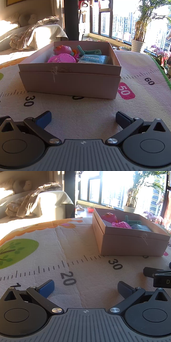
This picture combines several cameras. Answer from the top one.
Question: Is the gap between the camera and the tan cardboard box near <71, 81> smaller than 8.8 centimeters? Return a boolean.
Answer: False

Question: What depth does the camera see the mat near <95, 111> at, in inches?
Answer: About 6 inches.

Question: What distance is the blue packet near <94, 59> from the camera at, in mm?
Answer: That's 210 millimeters.

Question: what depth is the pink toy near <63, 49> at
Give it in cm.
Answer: The depth is 27 centimeters.

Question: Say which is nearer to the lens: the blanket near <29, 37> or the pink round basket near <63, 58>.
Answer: That would be the pink round basket.

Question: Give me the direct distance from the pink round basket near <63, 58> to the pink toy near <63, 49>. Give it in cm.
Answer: It's about 7 centimeters.

